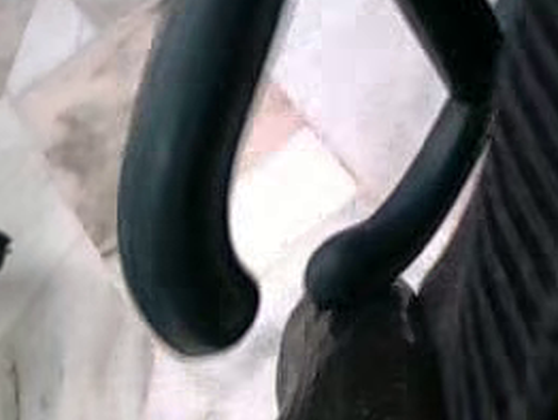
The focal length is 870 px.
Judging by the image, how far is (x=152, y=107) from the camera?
2.56 inches

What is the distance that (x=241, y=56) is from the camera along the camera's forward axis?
0.07 m

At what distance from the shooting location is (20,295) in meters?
1.12

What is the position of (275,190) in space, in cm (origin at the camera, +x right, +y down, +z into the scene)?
(-0.2, -2.0, 93.3)

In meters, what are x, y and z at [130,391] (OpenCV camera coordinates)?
(-0.165, 0.204, 0.977)

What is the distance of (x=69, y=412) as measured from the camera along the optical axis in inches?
40.31

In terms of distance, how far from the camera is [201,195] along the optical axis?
0.219ft

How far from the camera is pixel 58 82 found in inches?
46.82

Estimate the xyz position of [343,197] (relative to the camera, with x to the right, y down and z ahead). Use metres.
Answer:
(0.067, -0.013, 0.883)

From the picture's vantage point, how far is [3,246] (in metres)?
1.00

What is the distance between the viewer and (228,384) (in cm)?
90.5

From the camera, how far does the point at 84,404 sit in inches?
39.90

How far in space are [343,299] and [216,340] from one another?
0.02 meters
